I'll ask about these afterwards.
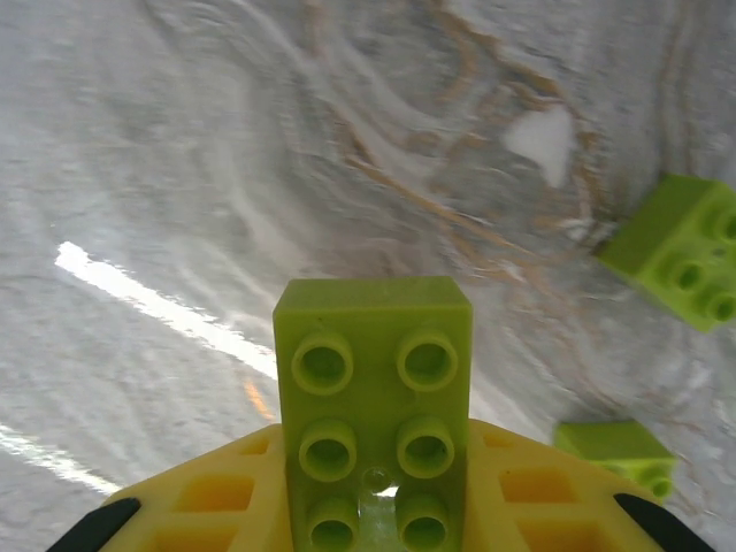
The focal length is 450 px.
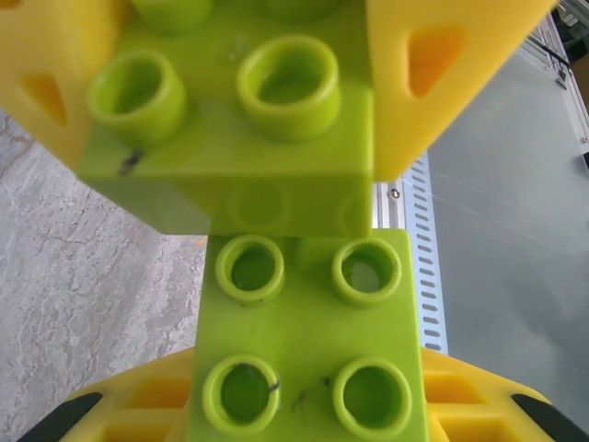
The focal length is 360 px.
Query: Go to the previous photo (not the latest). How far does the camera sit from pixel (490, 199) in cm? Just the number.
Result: 12.6
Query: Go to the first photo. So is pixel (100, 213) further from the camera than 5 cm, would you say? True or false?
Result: True
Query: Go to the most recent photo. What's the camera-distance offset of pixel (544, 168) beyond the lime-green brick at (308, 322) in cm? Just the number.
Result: 47.2
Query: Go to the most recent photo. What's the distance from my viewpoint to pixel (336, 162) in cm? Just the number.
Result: 3.4
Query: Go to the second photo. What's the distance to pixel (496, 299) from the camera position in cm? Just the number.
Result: 36.3
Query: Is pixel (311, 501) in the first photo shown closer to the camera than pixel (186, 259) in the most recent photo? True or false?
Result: True
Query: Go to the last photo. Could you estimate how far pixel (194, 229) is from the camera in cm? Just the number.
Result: 5.4
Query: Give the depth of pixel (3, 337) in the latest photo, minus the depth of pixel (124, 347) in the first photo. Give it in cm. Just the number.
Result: 4.6
